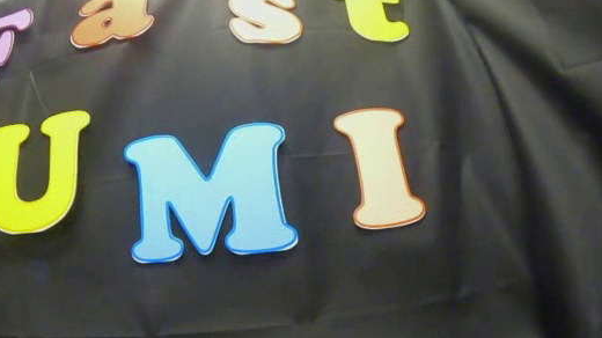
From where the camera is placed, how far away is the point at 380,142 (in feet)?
2.808

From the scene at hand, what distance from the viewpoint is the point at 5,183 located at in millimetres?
677

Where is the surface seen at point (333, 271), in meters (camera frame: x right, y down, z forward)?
(0.070, 0.230, 0.722)

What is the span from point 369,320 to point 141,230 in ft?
1.685

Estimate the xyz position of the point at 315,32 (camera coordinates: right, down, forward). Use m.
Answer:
(0.052, -0.423, 0.962)

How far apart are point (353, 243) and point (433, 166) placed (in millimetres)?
303

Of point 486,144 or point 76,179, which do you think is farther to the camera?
point 486,144

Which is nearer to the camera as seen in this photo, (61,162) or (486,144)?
(61,162)

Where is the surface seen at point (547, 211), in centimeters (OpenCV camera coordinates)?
(62.2, 8.5, 78.4)

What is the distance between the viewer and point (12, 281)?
0.612m

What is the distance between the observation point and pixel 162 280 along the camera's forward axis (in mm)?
667

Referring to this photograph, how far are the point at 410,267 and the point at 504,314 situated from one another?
0.980 feet

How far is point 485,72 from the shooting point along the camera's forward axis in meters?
1.023

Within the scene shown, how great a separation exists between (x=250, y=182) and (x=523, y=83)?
825 mm

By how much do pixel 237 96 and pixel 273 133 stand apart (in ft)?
0.445

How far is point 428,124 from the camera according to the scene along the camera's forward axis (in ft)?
3.000

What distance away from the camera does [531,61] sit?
2.853ft

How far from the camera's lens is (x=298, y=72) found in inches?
35.23

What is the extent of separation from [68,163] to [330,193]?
58.6cm

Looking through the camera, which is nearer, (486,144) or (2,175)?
(2,175)

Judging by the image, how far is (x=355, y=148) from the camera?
83.8 centimetres
